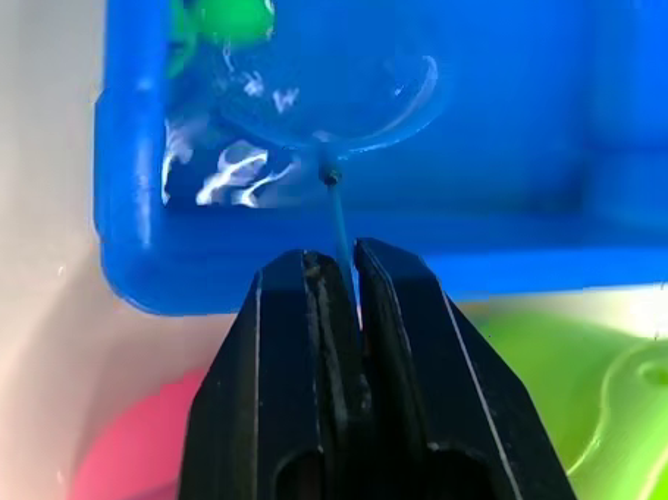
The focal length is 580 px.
Q: What is the distance between the camera and the green fish @ (226,10)? Use a full sentence.
A: The distance between the lens and the green fish @ (226,10) is 16.9cm.
Q: What is the distance between the camera and the spot at (356,244)? Use a full sentence.
A: The distance between the lens and the spot at (356,244) is 8.5cm.
Q: What is the distance between the camera and the spot at (223,167)? Use a full sentence.
A: The distance between the lens and the spot at (223,167) is 18.1cm.
Q: What is the distance between the camera and the spot at (479,368)? Use a full sentence.
A: The distance between the lens and the spot at (479,368) is 6.4cm.
Q: What is the distance between the camera and the spot at (116,403)? Use a full sentence.
A: The distance between the lens and the spot at (116,403) is 19.4cm.
Q: What is the distance between the camera and the spot at (21,66)? Use a full sentence.
A: The distance between the lens and the spot at (21,66) is 16.6cm.
Q: delta depth the spot at (590,192) vs the spot at (426,336)? Use a full sentence.
A: Seen from the camera, the spot at (590,192) lies further off than the spot at (426,336) by about 17.4cm.
Q: how far is the green fish @ (226,10) from the spot at (223,167) in real life
Use a full sentence.
A: In the real scene, the spot at (223,167) and the green fish @ (226,10) are separated by 4.8cm, point to point.
